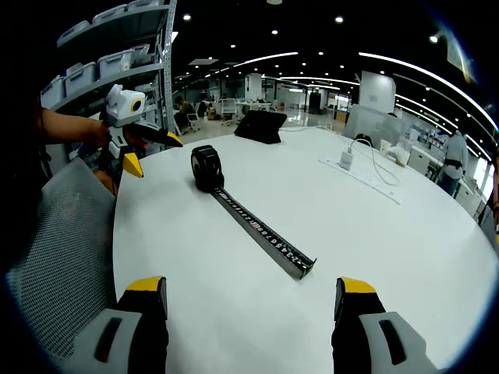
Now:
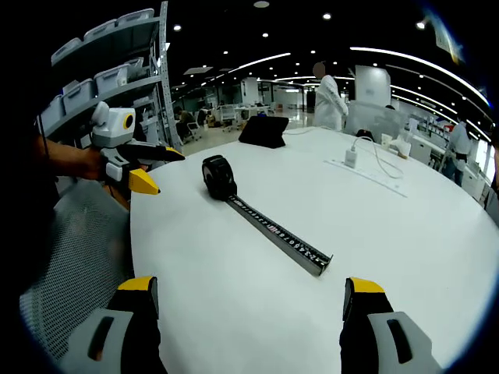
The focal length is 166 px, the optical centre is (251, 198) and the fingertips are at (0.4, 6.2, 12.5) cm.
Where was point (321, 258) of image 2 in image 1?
[303, 261]
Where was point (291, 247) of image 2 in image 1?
[272, 246]
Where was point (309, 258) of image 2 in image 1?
[290, 260]
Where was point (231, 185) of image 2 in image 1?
[219, 177]
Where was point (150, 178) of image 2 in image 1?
[139, 165]
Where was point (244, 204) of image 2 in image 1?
[229, 197]
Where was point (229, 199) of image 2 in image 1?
[215, 191]
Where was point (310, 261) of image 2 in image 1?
[292, 263]
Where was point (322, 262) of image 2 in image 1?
[304, 265]
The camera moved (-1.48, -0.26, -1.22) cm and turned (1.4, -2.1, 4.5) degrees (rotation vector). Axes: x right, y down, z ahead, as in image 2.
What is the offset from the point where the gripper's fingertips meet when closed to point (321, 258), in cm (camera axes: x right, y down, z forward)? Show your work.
Same point in image 1: (303, 261)
Lens distortion: too large to triangulate
Estimated depth ≈ 18.8 cm
Right of the camera ≈ 8.9 cm
Down from the camera ≈ 7.7 cm
Offset = (right, down, depth) - fingertips = (8.9, 7.7, 18.8) - (0.4, 6.2, 12.5) = (8.5, 1.5, 6.3) cm
Between the fingers? no
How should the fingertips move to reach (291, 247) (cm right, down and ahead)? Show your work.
Same point in image 1: (272, 246)
Lens distortion: small
Corrected for the turn = (272, 246) rotated by (-1.4, 2.1, -4.5) degrees = (282, 249)
Shift in x = 282 - 291 = -9 px, too small to triangulate
Estimated depth ≈ 21.4 cm
Right of the camera ≈ 5.4 cm
Down from the camera ≈ 6.6 cm
Offset = (right, down, depth) - fingertips = (5.4, 6.6, 21.4) - (0.4, 6.2, 12.5) = (5.0, 0.4, 8.9) cm
Between the fingers? no
